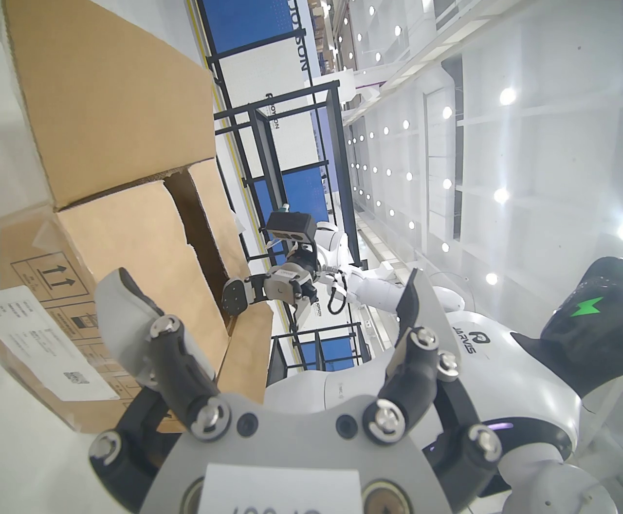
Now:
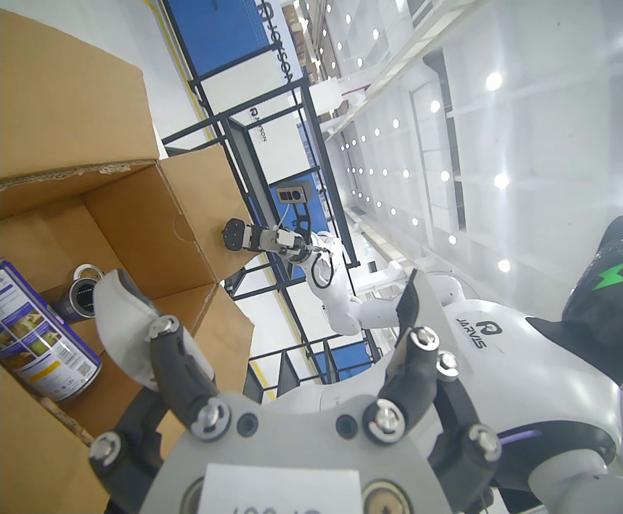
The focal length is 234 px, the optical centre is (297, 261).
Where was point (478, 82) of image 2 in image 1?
[492, 95]
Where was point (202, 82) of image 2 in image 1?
[220, 61]
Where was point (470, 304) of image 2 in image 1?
[463, 315]
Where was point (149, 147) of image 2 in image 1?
[210, 150]
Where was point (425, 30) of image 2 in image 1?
[448, 35]
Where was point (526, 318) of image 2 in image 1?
[511, 333]
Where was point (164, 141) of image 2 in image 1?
hidden
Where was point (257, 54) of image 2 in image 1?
[279, 39]
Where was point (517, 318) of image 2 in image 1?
[503, 331]
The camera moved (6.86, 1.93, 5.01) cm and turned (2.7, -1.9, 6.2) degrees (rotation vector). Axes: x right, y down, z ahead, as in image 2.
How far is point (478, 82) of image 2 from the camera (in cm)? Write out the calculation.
In image 1: (492, 95)
Lens distortion: too large to triangulate
Estimated depth ≈ 367.2 cm
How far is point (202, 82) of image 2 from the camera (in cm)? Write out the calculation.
In image 1: (220, 61)
Lens distortion: too large to triangulate
Estimated depth ≈ 252.7 cm
